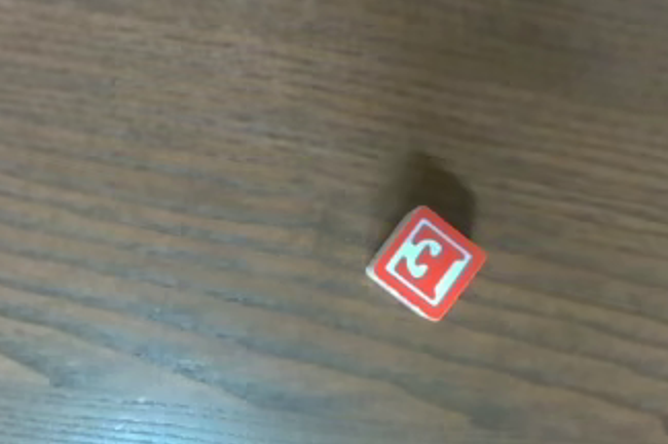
Determine whether the red-framed cube at pixel <426, 264> is narrower than 6 cm. Yes or no?
Yes

